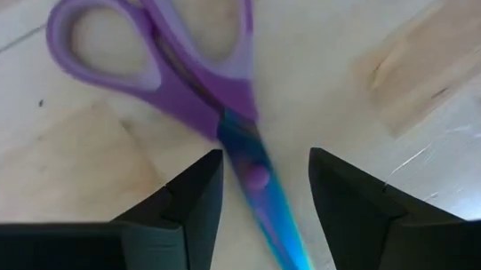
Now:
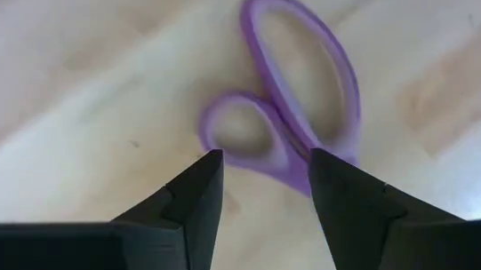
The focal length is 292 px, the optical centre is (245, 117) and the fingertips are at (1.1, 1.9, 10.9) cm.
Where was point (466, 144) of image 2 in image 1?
[431, 124]
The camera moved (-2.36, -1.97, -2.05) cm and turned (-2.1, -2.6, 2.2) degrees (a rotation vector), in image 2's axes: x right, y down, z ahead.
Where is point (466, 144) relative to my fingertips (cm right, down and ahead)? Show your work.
Same point in image 1: (431, 124)
Lens distortion: small
With the camera's turn undone = (431, 124) rotated by (2.1, 2.6, -2.2) degrees = (450, 106)
Parallax in y = 106 − 144 = -38 px
Pixels from centre = 106 − 117 = -11 px
Depth = (focal length × move down − pixels from centre × move ahead) / parallax = (292 × (-1.97) − (-11) × (-2.05)) / (-38) = (-575.24 − 22.55) / (-38) = -597.79 / (-38) = 15.7 cm
Right of the camera ≈ 12.1 cm
Down from the camera ≈ 1.5 cm
From the fingertips = (right, down, depth) − fingertips = (12.1, 1.5, 15.7) − (1.1, 1.9, 10.9) = (11.0, -0.4, 4.8) cm
Between the fingers? no
